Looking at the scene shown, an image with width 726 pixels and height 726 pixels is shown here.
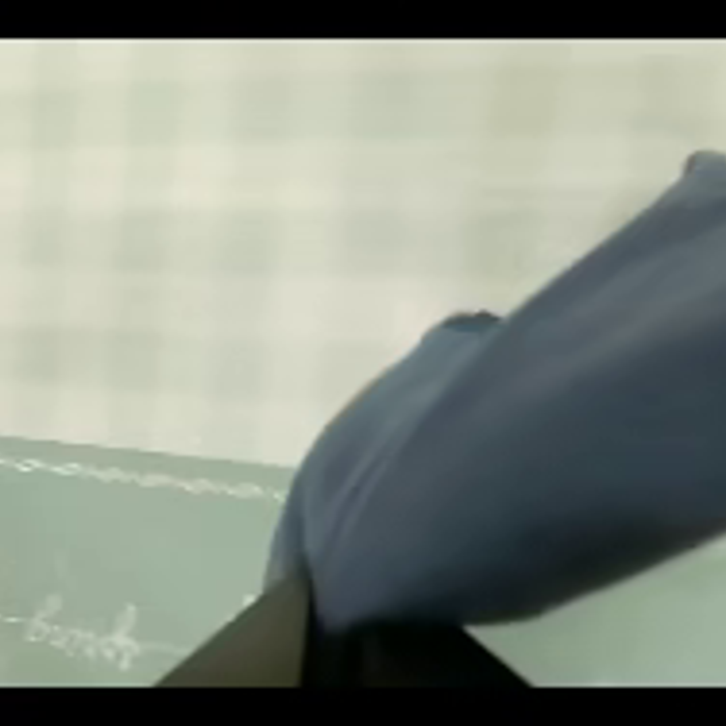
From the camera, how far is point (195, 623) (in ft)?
1.920

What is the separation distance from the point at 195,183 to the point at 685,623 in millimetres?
394

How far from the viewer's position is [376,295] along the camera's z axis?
0.535 m

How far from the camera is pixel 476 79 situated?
509 millimetres

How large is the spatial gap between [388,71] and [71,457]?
13.25 inches

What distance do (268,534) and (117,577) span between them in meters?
0.125

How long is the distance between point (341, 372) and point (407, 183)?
0.119 meters

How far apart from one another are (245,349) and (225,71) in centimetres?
17.5

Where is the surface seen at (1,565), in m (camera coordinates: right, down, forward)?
(-0.270, 0.152, 0.647)

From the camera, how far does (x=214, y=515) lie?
578mm

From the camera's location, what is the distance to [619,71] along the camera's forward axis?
18.98 inches

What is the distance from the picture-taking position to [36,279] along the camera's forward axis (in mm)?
624

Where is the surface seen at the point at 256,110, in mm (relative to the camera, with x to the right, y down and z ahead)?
(-66, -157, 559)

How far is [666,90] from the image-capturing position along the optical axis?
47.4cm

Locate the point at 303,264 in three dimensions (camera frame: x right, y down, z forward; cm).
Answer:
(-3.7, -6.1, 55.1)

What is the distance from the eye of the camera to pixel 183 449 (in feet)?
1.921

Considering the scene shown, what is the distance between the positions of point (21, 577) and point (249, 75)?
15.43 inches

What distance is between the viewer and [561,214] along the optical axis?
19.49 inches
